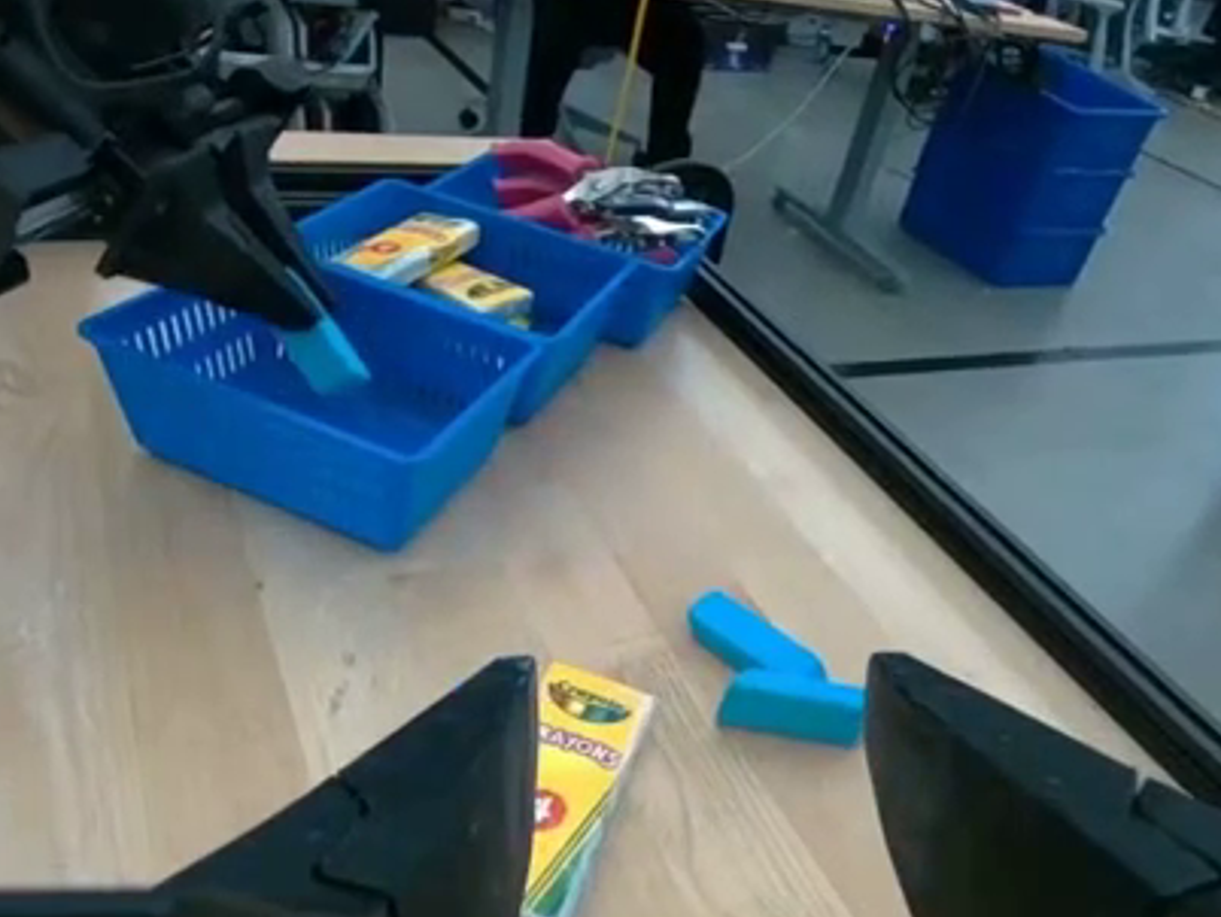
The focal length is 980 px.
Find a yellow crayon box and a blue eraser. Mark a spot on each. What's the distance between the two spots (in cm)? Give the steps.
Yellow crayon box: at (429, 241), depth ≈ 49.8 cm
Blue eraser: at (754, 645), depth ≈ 36.9 cm
Gap across the image ≈ 23.9 cm
Depth gap = 49.8 - 36.9 = 12.9 cm
Distance = sqrt(gap across the image^2 + depth gap^2) = sqrt(23.9^2 + 12.9^2) = 27.2 cm
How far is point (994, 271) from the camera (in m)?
3.156
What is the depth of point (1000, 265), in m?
3.127
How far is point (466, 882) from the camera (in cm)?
7.3
